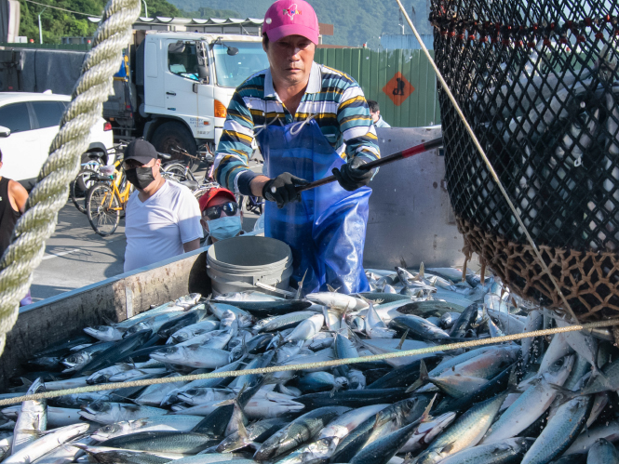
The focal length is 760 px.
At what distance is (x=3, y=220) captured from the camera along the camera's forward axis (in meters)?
6.60

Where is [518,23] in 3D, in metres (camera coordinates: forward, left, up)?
(1.94, -0.53, 0.52)

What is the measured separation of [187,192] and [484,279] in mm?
4332

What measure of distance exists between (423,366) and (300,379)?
733 millimetres

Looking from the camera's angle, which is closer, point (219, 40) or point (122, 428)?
point (122, 428)

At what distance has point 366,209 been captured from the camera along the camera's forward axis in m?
4.87

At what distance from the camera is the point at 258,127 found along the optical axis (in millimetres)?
4756

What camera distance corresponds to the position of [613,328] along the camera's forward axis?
2079mm

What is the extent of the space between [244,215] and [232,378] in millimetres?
9005

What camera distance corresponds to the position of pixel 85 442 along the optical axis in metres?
3.20

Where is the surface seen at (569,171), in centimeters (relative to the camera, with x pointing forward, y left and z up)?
(185, -65, 15)

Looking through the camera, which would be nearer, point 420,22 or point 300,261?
point 420,22

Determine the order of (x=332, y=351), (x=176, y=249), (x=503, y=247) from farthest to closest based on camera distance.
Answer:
(x=176, y=249), (x=332, y=351), (x=503, y=247)

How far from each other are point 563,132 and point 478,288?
3.24 m

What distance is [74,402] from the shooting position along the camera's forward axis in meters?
3.66

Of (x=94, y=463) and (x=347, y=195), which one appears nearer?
(x=94, y=463)

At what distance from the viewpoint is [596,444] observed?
242cm

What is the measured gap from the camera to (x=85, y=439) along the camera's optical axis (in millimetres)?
3257

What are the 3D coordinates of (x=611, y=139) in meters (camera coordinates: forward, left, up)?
(1.80, -0.73, 0.22)

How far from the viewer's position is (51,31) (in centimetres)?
8095

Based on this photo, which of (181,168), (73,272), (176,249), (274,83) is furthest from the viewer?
(181,168)

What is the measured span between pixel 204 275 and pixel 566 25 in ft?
13.9

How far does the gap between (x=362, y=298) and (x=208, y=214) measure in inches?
199
